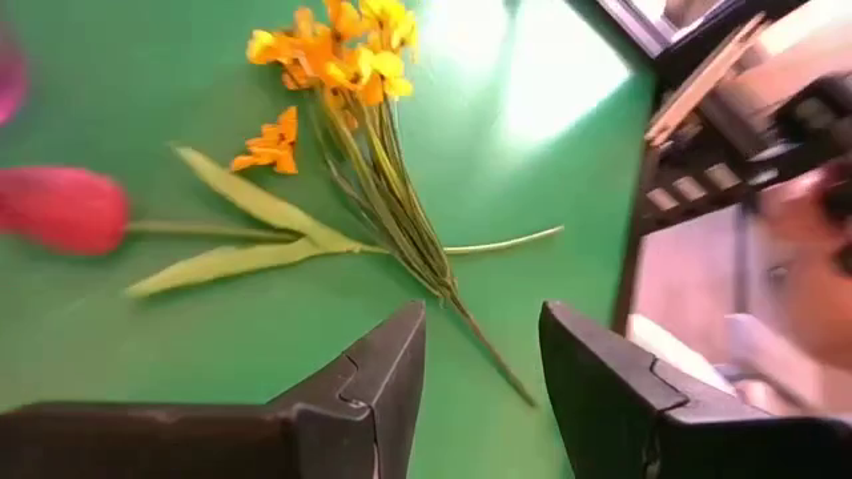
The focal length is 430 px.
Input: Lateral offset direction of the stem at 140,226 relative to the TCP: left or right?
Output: Left for the stem at 140,226.
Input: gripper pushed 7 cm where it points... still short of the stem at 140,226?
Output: Yes
